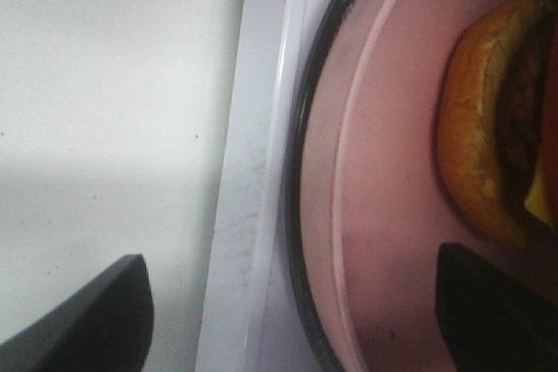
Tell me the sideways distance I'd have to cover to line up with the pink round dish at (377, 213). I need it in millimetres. It comes to 35 millimetres to the right.
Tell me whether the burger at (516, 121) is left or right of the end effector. Right!
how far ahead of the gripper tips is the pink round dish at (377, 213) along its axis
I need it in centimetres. About 5.9 centimetres along the axis.
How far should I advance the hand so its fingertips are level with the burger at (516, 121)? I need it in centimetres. I'd say 5.5 centimetres.
